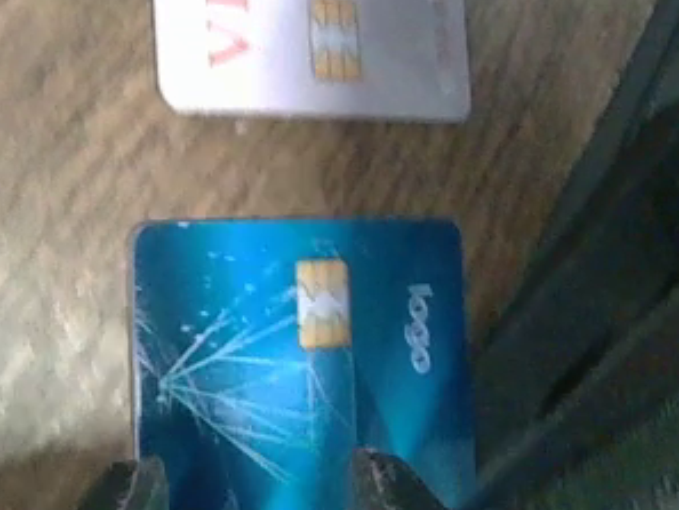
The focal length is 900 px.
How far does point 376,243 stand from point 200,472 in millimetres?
38

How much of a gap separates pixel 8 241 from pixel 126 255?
14mm

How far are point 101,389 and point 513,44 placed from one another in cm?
8.7

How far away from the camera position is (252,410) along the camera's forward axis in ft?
0.36

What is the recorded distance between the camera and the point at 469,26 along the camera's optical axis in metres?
0.14

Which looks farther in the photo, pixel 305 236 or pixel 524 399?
pixel 524 399

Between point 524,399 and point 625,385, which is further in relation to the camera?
point 524,399

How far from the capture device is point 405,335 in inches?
4.95

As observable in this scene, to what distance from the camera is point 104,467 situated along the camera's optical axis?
9.7 centimetres

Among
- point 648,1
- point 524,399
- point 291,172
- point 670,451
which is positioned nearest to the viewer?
point 670,451

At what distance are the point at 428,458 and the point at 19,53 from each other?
0.08m

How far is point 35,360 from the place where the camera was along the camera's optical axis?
0.09 meters

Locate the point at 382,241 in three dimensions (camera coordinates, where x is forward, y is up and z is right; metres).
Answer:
(0.124, 0.002, 0.006)

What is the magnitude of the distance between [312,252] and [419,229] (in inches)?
0.81

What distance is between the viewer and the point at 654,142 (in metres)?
0.13

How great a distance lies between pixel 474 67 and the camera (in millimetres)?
139

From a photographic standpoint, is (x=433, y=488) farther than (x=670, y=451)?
Yes

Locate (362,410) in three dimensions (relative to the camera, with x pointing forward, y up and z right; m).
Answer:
(0.120, -0.020, 0.003)

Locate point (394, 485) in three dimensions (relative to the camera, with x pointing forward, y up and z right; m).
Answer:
(0.085, -0.021, 0.005)

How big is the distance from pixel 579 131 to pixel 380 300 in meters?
0.06

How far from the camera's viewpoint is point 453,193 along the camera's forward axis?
13.5 cm

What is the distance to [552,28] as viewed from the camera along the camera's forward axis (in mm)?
152

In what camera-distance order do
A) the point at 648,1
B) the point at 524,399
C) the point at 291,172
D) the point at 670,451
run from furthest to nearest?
the point at 648,1 > the point at 524,399 > the point at 291,172 > the point at 670,451
